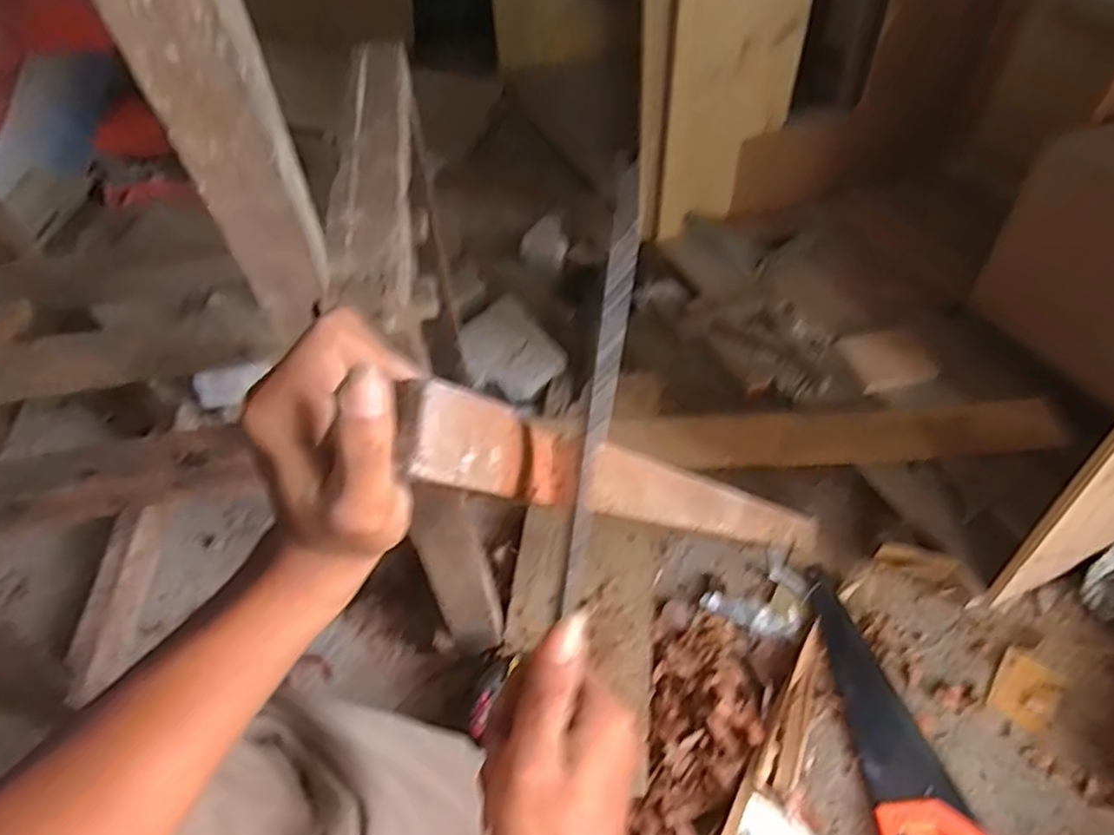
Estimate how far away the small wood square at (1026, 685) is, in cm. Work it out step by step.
Edge pixels: (1042, 659), (1010, 722)
Physical span: about 8.6 cm
Span in pixels = sqrt((1042 - 1010)^2 + (722 - 659)^2) = 71 px
Focal length: about 690 px
Depth = focal length * physical span / span in pixels = 690 * 8.6 / 71 = 83.6 cm
